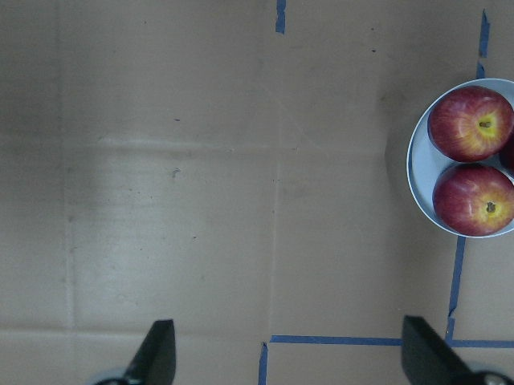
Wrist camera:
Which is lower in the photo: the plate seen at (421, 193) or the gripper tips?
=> The gripper tips.
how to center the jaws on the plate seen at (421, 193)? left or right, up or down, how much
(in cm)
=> 17.6 cm right, 2.9 cm up.
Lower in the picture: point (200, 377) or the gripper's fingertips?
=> Point (200, 377).
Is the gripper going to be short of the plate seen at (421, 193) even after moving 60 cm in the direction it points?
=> Nope.
